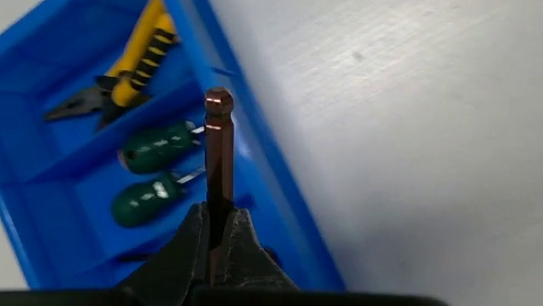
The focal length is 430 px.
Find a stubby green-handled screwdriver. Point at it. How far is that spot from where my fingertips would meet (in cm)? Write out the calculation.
Where the fingertips would meet: at (222, 217), depth ≈ 14.9 cm
Stubby green-handled screwdriver: at (140, 202), depth ≈ 33.3 cm
Forward = object depth - fingertip depth = 33.3 - 14.9 = 18.4 cm
Right of the fingertips ≈ -7.0 cm
Down from the fingertips ≈ 0.9 cm
Total distance = sqrt(forward^2 + right^2 + down^2) = sqrt(18.4^2 + (-7.0)^2 + 0.9^2) = 19.7 cm
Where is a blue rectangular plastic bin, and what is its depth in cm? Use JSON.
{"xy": [55, 176], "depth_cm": 35.8}
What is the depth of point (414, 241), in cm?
30.1
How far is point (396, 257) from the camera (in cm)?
30.5
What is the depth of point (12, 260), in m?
0.429
